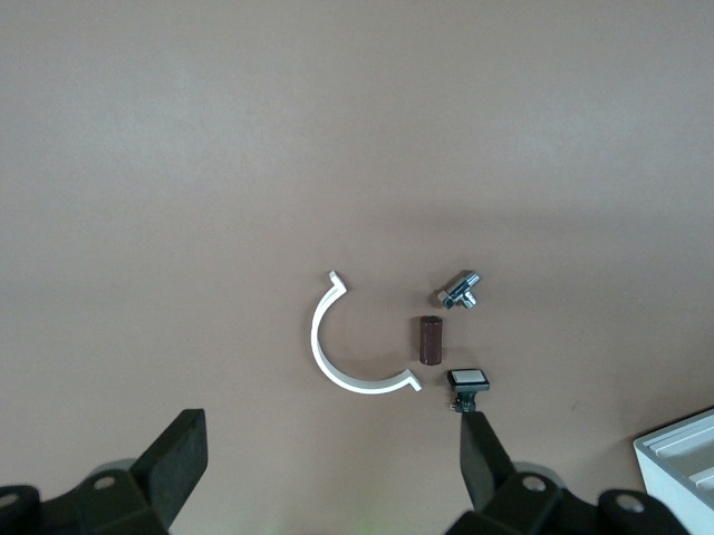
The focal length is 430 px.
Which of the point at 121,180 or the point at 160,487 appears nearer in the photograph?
the point at 160,487

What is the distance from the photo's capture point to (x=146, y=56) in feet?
1.60

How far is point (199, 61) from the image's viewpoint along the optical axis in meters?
0.49

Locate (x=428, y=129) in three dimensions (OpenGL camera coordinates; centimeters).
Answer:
(8.4, 17.5, -52.9)

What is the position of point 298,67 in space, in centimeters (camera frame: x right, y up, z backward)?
(-7.2, 23.9, -50.2)

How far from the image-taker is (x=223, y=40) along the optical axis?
1.607 ft

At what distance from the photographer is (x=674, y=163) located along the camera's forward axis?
56.1cm

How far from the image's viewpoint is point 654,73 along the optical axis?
0.53 m

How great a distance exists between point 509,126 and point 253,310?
1.311ft

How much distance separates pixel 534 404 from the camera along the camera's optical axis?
63.0cm

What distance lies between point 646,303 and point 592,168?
0.21 m

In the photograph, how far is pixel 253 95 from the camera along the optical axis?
0.51 meters

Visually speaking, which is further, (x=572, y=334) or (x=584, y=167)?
(x=572, y=334)

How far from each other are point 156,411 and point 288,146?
1.312ft

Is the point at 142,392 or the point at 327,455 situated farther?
the point at 327,455

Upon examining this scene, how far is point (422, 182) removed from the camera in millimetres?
543

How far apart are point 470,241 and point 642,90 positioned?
0.925ft

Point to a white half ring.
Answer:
(324,357)
